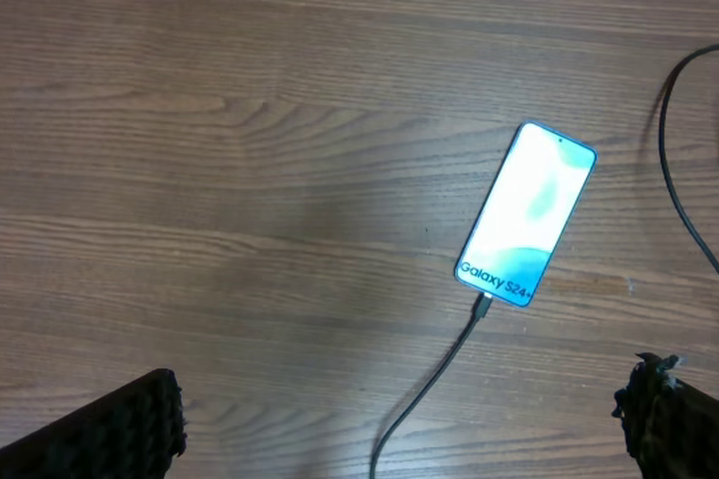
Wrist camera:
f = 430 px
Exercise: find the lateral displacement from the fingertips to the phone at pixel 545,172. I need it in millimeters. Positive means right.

139

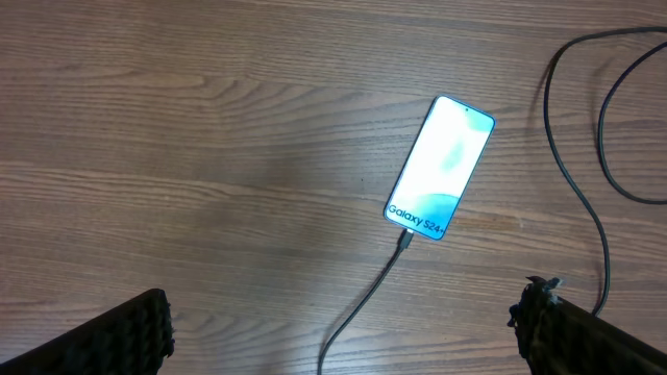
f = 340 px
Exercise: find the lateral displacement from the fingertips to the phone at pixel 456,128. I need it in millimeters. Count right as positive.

141

